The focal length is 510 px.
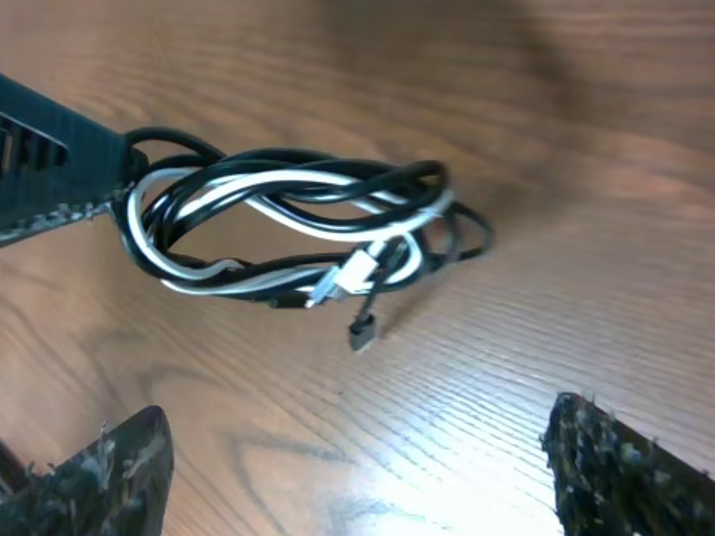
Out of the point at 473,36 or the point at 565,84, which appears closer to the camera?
the point at 565,84

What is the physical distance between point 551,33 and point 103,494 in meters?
0.28

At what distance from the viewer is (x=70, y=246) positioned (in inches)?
19.75

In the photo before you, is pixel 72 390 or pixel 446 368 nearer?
pixel 446 368

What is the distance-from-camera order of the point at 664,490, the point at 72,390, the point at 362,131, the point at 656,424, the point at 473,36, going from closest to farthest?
the point at 664,490, the point at 656,424, the point at 473,36, the point at 362,131, the point at 72,390

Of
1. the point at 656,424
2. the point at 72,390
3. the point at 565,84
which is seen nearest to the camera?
the point at 656,424

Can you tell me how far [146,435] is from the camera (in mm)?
86

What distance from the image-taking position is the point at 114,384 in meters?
0.44

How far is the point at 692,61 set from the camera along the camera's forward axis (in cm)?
22.5

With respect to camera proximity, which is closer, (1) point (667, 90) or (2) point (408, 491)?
(1) point (667, 90)

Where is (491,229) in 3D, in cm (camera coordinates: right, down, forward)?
(7.1, -2.1, 26.8)

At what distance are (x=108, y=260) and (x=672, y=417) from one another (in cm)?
44.7

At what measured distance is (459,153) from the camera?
0.28m

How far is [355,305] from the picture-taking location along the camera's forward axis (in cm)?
31.1

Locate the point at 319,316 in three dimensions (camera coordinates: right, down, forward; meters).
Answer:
(-0.025, 0.031, 0.326)

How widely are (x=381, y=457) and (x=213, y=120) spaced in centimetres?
28.0

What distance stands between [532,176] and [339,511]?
225 mm

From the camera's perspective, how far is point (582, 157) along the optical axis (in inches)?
9.72

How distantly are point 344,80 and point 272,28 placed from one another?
0.279 ft

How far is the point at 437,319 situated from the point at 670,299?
111 millimetres

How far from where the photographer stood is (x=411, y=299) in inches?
11.45

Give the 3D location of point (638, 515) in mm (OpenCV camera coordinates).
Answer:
(39, 34, 70)

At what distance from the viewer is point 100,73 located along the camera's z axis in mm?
495
